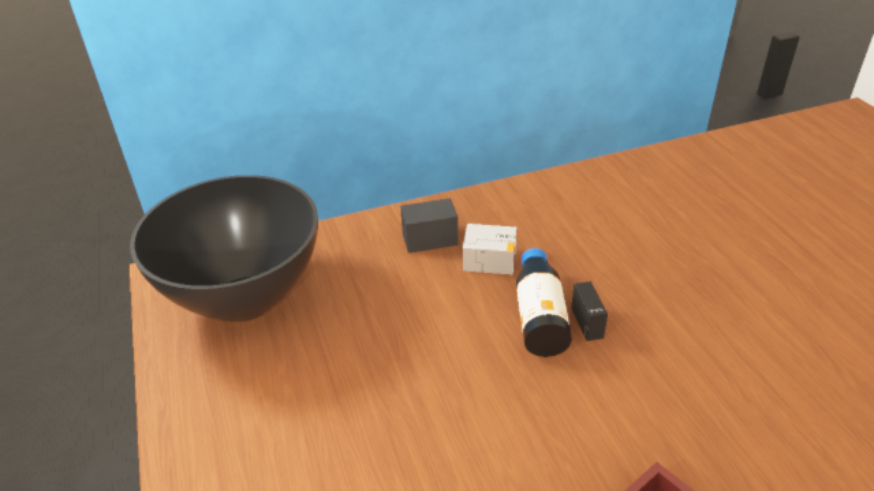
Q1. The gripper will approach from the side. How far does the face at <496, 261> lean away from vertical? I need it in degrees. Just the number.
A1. 0

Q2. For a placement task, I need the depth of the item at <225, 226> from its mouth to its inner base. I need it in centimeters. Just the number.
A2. 10.6

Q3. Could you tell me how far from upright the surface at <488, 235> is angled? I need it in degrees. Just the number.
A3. 90

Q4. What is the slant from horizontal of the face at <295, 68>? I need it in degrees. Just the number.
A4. 90

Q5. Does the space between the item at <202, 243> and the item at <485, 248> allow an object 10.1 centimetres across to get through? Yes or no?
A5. Yes

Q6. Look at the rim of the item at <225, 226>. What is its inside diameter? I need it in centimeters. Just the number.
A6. 19.2

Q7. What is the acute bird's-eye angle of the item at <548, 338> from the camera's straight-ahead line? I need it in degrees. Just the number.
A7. 1

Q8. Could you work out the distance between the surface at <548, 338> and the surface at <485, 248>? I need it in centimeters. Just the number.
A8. 15.1

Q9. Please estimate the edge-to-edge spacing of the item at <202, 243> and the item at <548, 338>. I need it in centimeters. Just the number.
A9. 23.1

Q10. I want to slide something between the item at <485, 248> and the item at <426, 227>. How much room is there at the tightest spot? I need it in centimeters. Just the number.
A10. 1.2

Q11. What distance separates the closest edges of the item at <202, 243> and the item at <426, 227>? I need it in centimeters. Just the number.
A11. 11.7

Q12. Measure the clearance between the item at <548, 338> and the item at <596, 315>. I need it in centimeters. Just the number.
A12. 1.2

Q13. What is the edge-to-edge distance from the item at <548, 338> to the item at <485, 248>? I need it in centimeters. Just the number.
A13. 0.9

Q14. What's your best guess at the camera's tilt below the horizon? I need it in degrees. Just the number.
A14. 39

